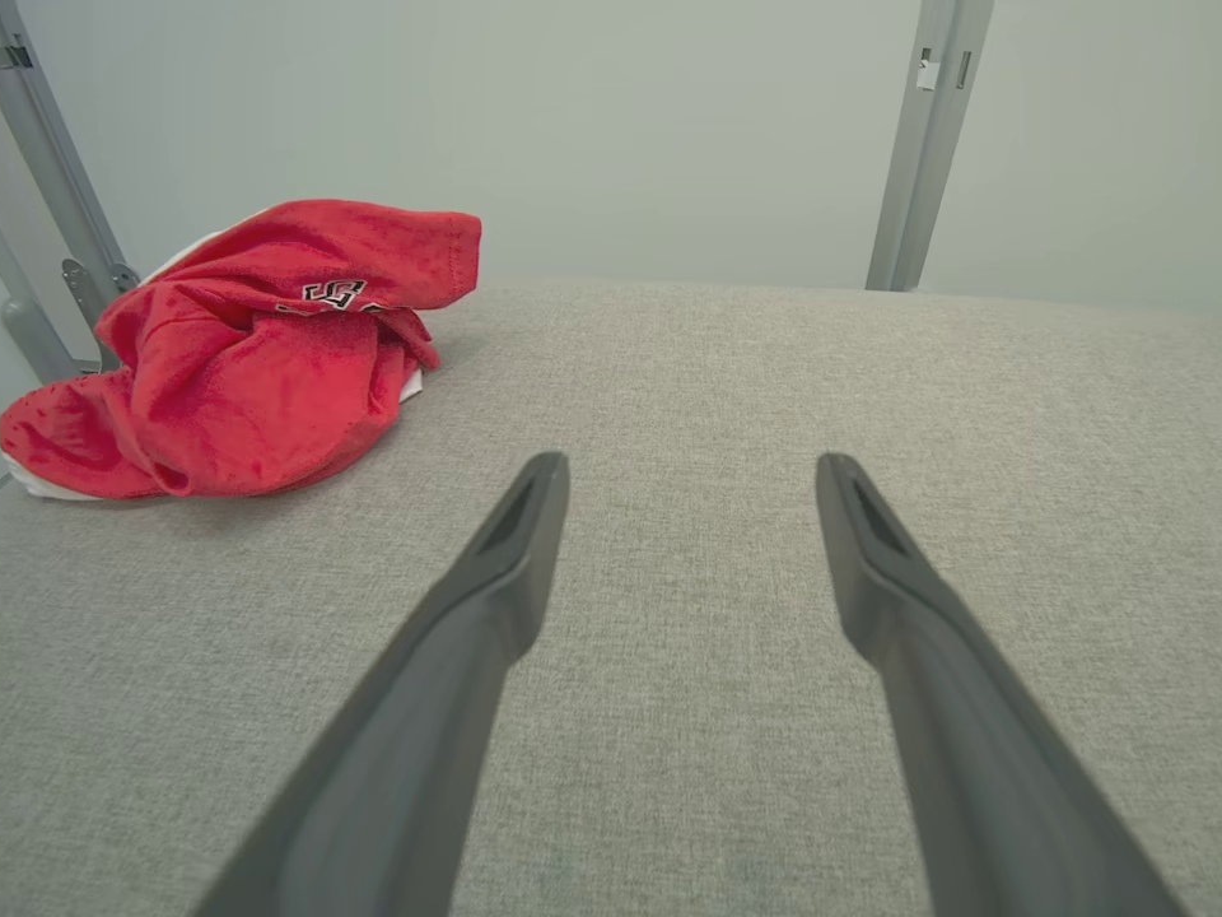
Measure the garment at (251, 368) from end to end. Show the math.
Real size ~ 20.7 cm
Endpoints: (70, 491), (476, 218)
Apparent size = sqrt((476 - 70)**2 + (491 - 218)**2) = 489 px
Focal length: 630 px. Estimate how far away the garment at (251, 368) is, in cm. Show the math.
Distance = focal length * real size / apparent size = 630 * 20.7 / 489 = 26.7 cm
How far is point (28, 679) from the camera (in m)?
0.188
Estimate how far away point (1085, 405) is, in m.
0.310
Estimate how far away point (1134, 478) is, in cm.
26.5
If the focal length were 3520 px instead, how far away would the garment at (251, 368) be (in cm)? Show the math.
Distance = focal length * real size / apparent size = 3520 * 20.7 / 489 = 149.0 cm
